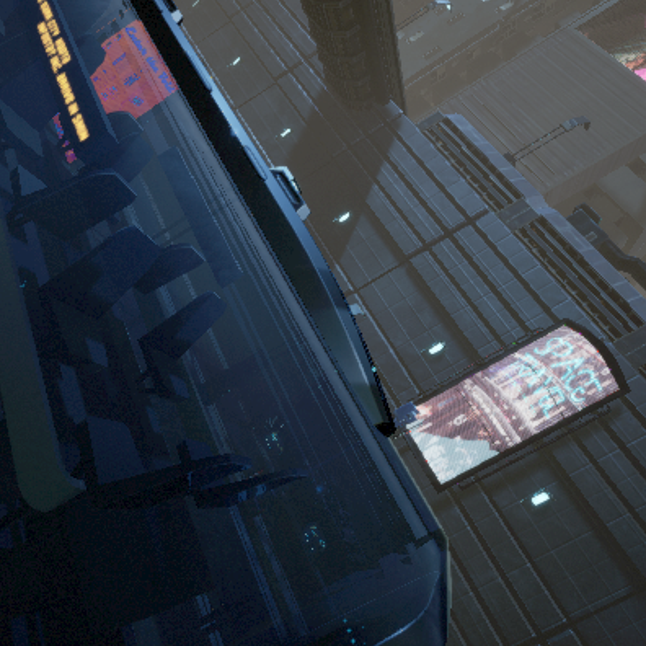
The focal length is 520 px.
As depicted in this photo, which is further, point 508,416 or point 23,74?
point 508,416

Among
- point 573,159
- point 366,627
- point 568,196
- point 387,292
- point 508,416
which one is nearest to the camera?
point 366,627

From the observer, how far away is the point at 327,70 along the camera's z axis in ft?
74.2

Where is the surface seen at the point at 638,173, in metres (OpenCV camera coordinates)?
(19.32, -9.52, 34.91)

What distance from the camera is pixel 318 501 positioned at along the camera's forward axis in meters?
16.4

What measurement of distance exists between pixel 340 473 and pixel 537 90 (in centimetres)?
2823

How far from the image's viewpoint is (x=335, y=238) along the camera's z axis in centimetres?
2203

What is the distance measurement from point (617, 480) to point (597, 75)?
88.3ft

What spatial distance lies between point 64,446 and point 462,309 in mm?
18062

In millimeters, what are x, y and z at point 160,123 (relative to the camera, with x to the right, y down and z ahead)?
(-8806, -10878, 26449)

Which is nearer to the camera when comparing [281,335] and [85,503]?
[85,503]

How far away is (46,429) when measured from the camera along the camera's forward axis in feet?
8.10

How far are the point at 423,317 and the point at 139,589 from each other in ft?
58.1

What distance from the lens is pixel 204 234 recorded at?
205 inches

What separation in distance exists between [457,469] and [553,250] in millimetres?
8736

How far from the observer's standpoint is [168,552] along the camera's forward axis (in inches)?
145

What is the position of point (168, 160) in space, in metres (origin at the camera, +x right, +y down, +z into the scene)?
(-1.76, -1.86, 5.62)

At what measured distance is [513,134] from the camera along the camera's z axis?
111 ft

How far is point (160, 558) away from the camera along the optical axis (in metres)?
3.64

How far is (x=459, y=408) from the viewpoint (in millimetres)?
19085

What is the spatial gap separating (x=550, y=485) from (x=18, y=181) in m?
18.0

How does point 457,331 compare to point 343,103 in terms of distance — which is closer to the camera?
point 457,331

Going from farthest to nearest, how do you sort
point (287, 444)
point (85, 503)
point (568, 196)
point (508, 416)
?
1. point (568, 196)
2. point (508, 416)
3. point (287, 444)
4. point (85, 503)
